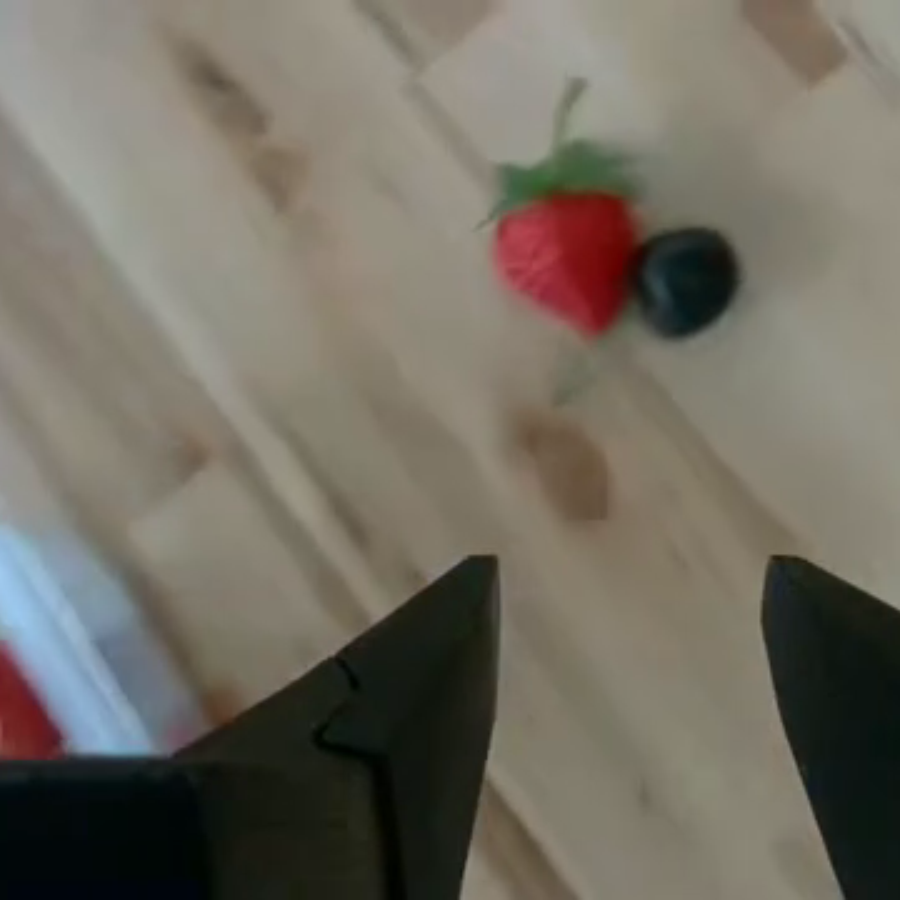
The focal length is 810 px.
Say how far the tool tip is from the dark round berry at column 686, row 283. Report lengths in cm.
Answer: 8.8
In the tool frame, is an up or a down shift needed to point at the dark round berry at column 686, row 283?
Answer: up
